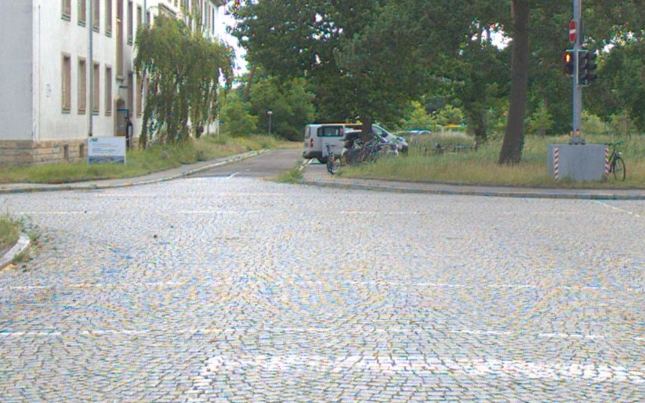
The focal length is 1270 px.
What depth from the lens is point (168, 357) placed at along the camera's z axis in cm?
867

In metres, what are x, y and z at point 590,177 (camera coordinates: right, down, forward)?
(7.06, -0.60, 33.04)

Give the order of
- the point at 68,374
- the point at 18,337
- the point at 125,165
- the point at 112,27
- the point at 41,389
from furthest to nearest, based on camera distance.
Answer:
the point at 112,27 > the point at 125,165 > the point at 18,337 > the point at 68,374 > the point at 41,389

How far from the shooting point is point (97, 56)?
184ft

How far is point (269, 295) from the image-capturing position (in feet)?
37.9

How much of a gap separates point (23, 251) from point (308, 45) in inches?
1509

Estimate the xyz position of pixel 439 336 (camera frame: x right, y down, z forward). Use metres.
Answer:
(0.86, 0.94, 9.32)

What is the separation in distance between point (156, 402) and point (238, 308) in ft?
11.9

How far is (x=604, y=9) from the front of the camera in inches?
1406

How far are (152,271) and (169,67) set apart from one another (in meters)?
50.7

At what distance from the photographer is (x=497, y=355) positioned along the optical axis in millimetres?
8582

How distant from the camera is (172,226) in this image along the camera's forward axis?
19.8m

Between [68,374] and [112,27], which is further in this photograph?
[112,27]

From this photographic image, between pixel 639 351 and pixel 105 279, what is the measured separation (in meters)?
6.05

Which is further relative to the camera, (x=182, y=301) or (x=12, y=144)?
(x=12, y=144)

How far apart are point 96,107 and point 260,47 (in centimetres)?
813

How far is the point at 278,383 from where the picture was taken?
759 cm

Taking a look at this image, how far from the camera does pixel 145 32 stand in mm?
63104

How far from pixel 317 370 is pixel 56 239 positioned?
1076 centimetres

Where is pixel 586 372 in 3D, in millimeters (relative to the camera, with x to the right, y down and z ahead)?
(1724, 1061, 8251)

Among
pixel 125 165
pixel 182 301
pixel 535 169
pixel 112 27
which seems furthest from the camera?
pixel 112 27

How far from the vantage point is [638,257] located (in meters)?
15.4

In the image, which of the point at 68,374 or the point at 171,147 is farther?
the point at 171,147
